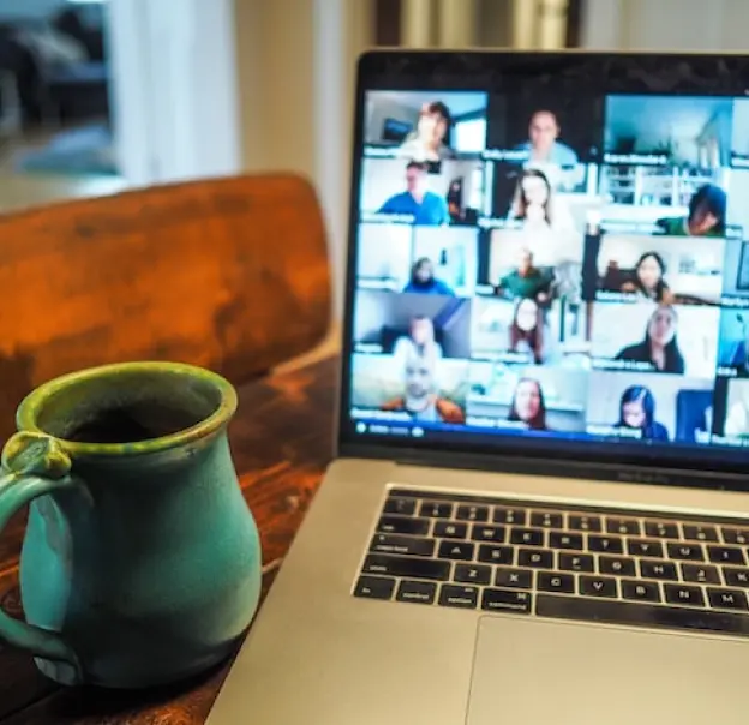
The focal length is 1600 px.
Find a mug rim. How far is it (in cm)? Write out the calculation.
Position in the image: (133, 447)
Opposite edges: (16, 413), (237, 403)
Size in the image = √((237 − 16)² + (413 − 403)²) = 221 px
Real size ≈ 8.7 cm
Depth = focal length × real size / size in the image = 1600 × 8.7 / 221 = 63.0 cm
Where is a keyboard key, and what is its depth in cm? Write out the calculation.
Position in the image: (406, 567)
Opposite edges: (364, 562), (449, 570)
Size in the image = √((449 − 364)² + (570 − 562)²) = 85 px
Real size ≈ 3.8 cm
Depth = focal length × real size / size in the image = 1600 × 3.8 / 85 = 71.5 cm
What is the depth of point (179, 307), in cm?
97.6
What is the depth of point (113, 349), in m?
0.93
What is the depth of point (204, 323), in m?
0.99
